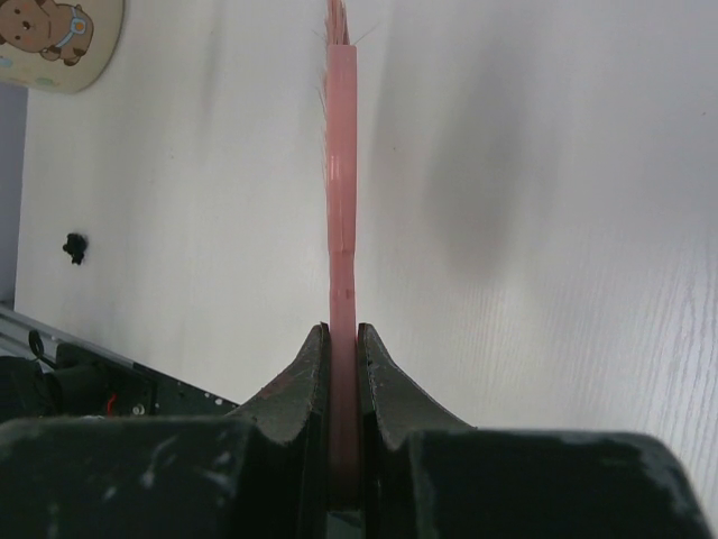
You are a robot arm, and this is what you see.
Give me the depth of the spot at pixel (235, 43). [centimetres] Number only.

45.1

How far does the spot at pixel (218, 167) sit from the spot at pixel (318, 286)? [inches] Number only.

6.9

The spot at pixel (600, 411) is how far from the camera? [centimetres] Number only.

30.1

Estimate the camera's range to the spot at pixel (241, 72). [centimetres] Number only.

44.7

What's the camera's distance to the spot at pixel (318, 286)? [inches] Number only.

16.1

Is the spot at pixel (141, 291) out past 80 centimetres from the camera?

No

